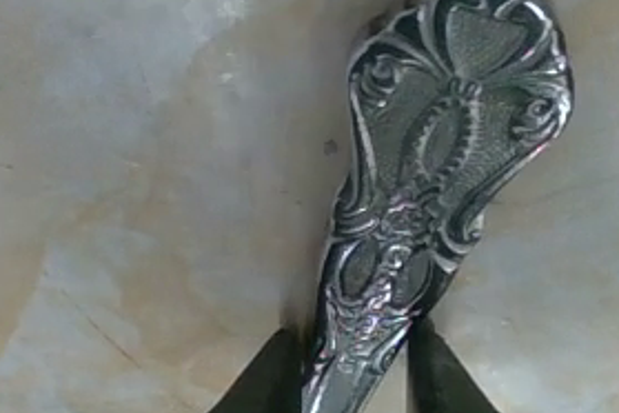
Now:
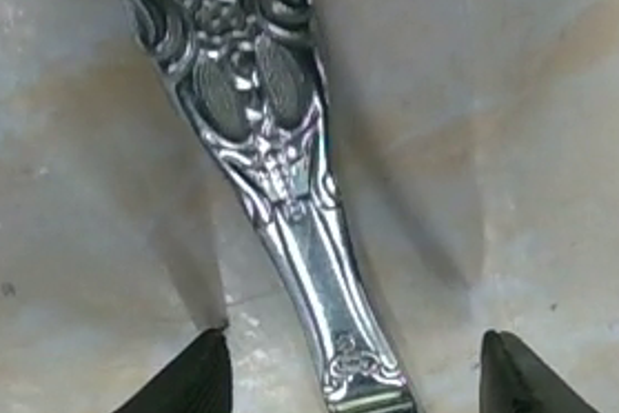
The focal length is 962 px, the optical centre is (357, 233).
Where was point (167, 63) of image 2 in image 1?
moved
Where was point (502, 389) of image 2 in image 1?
on the gripper
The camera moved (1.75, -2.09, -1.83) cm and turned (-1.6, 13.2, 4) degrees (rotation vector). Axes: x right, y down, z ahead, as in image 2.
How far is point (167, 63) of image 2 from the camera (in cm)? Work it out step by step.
In image 1: it moved, so can't triangulate
Depth by eye ≈ 10.8 cm
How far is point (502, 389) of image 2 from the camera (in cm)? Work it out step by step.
In image 1: it moves with the camera, so can't triangulate
Depth by eye ≈ 12.1 cm
